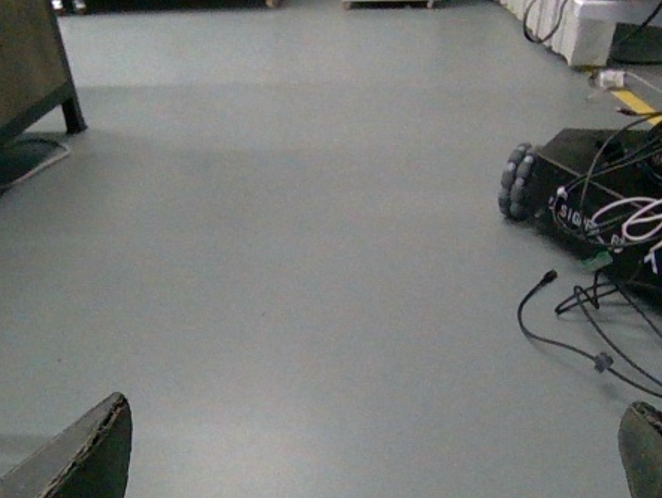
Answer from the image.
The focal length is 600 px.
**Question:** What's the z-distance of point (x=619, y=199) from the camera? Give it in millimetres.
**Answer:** 926mm

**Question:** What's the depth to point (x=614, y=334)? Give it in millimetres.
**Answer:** 877mm

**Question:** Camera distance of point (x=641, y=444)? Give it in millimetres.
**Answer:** 92mm

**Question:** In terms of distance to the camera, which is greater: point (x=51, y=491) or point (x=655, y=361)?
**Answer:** point (x=655, y=361)

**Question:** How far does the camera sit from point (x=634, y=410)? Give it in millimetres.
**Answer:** 96mm

